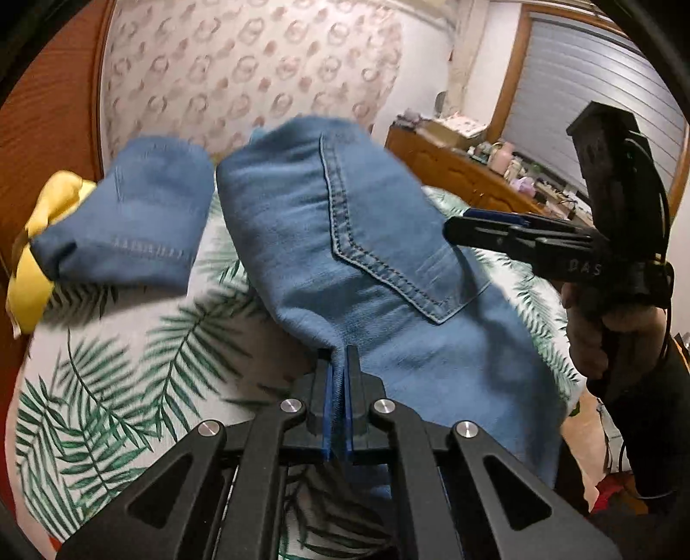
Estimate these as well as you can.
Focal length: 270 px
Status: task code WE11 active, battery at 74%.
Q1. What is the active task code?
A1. WE11

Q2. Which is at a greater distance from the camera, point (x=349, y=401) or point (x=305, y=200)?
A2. point (x=305, y=200)

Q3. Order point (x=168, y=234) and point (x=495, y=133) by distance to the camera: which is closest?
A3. point (x=168, y=234)

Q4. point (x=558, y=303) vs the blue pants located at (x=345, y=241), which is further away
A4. point (x=558, y=303)

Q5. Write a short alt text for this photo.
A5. A gripper holds up a piece of folded blue denim over a bed with a leaf-patterned cover.

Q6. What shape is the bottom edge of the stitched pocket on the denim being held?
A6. Roughly a shallow V

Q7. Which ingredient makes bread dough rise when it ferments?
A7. Yeast

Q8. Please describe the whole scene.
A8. In a bedroom, a black gripper pinches a piece of blue denim above a bed covered in a green leaf print. Another folded denim item and something yellow lie on the left, while a second black gripper held by a hand reaches in from the right. Behind the bed are a patterned backdrop, a cluttered wooden cabinet and a window with a closed blind.

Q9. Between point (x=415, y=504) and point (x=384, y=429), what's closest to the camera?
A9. point (x=415, y=504)

